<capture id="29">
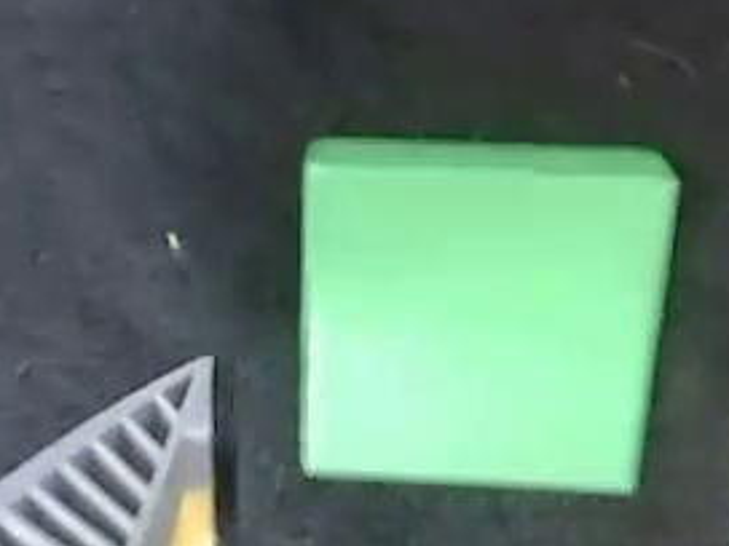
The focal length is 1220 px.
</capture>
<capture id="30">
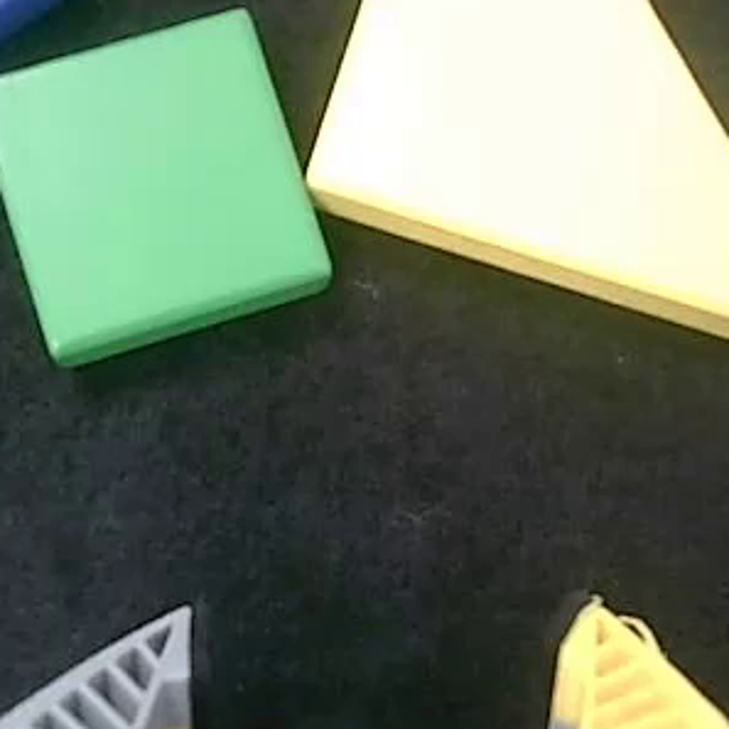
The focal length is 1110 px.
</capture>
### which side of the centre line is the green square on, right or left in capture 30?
left

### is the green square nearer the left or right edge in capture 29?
right

